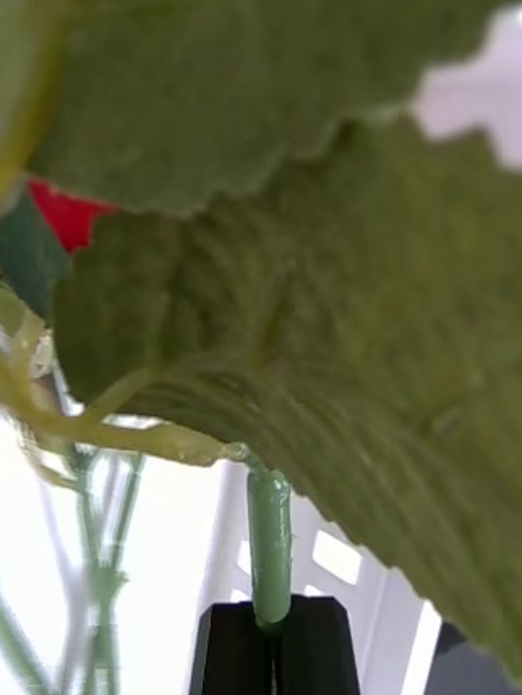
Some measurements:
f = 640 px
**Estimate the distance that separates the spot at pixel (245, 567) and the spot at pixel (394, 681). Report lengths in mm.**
about 79 millimetres

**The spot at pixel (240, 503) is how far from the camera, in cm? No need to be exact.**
about 29 centimetres

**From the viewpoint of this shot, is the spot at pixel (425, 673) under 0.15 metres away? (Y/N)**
N

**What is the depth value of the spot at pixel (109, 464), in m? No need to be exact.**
about 0.24 metres

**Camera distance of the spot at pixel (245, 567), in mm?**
about 292 millimetres

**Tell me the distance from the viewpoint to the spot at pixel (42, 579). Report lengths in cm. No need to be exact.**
about 24 centimetres

